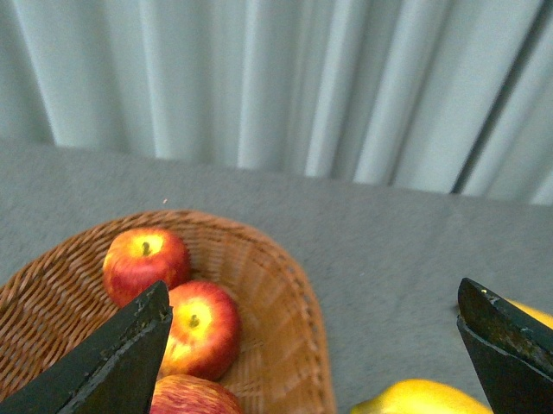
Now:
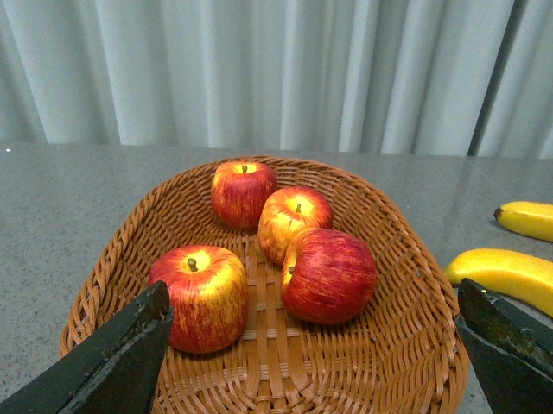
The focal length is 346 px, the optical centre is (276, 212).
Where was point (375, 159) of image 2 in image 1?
[344, 191]
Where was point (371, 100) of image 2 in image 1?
[348, 121]
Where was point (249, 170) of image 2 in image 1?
[150, 250]
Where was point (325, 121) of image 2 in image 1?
[293, 138]
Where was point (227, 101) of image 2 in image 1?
[178, 108]
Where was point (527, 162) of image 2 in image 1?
[516, 209]
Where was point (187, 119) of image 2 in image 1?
[134, 121]
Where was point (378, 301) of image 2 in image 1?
out of view
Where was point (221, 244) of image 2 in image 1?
hidden
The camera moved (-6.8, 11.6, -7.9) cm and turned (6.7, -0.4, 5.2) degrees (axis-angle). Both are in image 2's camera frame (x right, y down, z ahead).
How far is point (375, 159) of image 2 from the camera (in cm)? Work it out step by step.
Same point in image 1: (344, 191)
Lens distortion: small
Without the rotation = (344, 191) rotated by (-6.7, 0.4, -5.2) degrees = (346, 225)
Disparity in y = 225 - 159 = 66 px
Pixels from centre = 225 - 212 = 13 px
Depth = (focal length × move down - pixels from centre × move ahead) / disparity = (346 × 11.6 - 13 × (-7.9)) / 66 = (4013.6 - (-102.7)) / 66 = 4116.3 / 66 = 62.4 cm
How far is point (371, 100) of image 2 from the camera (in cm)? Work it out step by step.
Same point in image 1: (348, 121)
Lens distortion: small
Without the rotation = (348, 121) rotated by (-6.7, 0.4, -5.2) degrees = (342, 157)
Disparity in y = 157 - 100 = 57 px
Pixels from centre = 157 - 212 = -55 px
Depth = (focal length × move down - pixels from centre × move ahead) / disparity = (346 × 11.6 - (-55) × (-7.9)) / 57 = (4013.6 - 434.5) / 57 = 3579.1 / 57 = 62.8 cm
